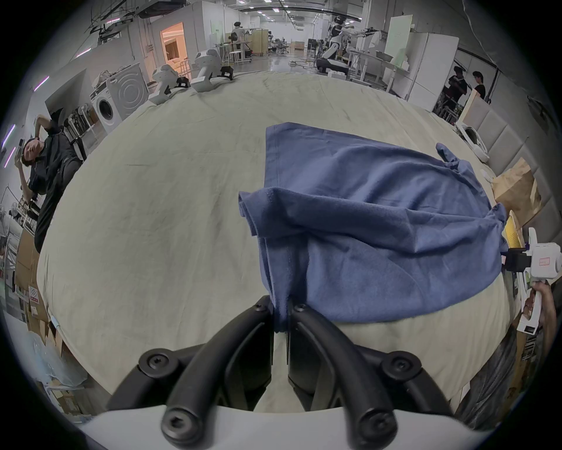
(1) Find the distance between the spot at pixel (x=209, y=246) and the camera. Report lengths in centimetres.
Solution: 16.5 centimetres
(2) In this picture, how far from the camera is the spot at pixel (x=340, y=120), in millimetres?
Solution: 320 millimetres
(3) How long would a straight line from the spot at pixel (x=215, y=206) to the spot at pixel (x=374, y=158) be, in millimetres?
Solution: 239 millimetres
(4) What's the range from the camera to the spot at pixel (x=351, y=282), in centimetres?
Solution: 13.5 centimetres
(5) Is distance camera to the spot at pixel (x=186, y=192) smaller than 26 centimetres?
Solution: Yes
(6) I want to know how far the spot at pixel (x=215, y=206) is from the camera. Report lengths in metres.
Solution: 0.189 metres
